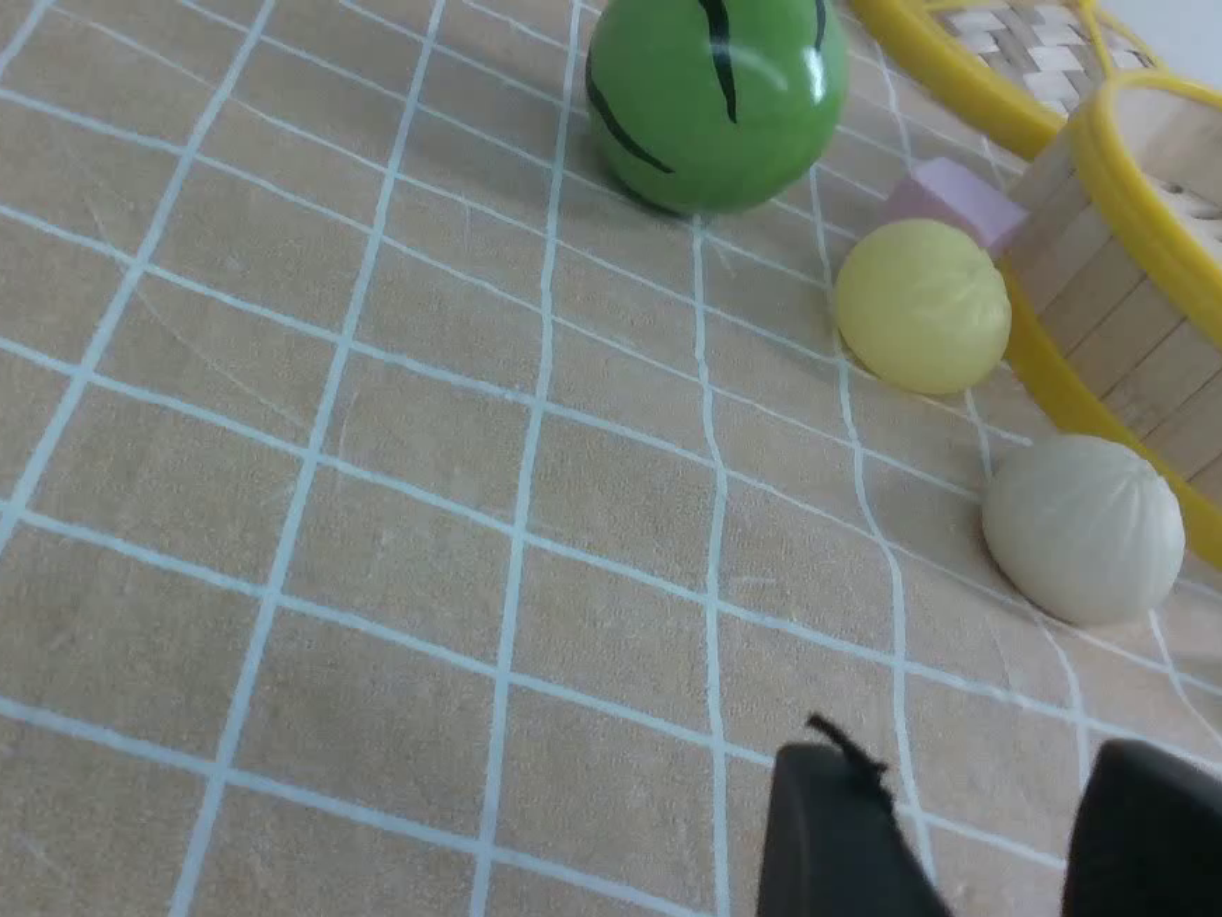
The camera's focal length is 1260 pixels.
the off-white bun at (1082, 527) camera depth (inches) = 12.7
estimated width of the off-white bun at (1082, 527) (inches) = 2.1
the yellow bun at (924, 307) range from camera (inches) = 14.2
